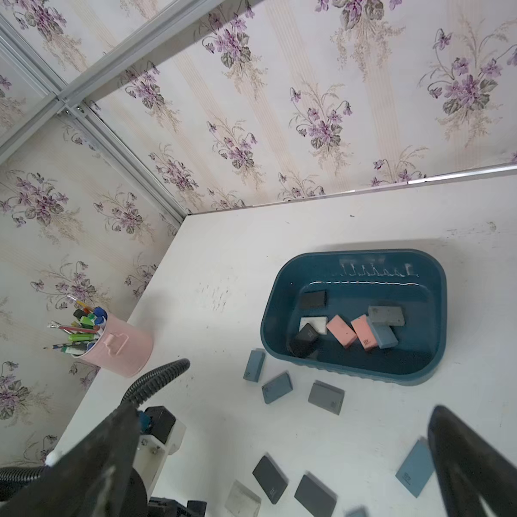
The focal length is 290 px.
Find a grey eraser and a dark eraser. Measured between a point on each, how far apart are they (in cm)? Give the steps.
Grey eraser: at (325, 395), depth ≈ 39.5 cm
Dark eraser: at (267, 474), depth ≈ 37.4 cm
Difference across the image ≈ 11.6 cm
Depth difference = 39.5 - 37.4 = 2.1 cm
Total distance = √(difference across the image² + depth difference²) = √(11.6² + 2.1²) = 11.8 cm
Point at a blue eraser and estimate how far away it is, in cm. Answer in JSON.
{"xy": [256, 358], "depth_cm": 48.0}
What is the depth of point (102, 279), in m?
0.750
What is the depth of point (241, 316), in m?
0.556
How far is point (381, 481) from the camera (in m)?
0.323
